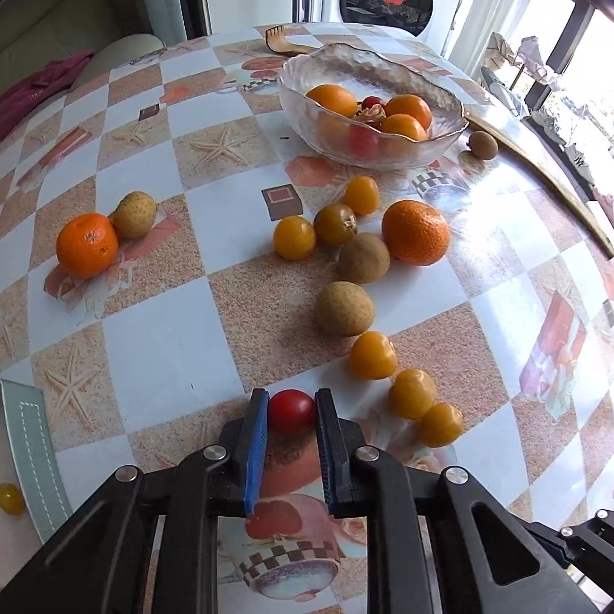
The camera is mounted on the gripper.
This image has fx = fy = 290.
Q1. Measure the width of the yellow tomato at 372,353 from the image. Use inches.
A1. about 0.8 inches

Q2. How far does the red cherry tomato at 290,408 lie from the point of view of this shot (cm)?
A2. about 11.3 centimeters

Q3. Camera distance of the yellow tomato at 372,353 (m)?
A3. about 0.118 meters

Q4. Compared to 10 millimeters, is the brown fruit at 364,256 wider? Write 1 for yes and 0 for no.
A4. 1

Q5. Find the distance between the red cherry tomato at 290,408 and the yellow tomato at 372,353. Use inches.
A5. about 1.6 inches

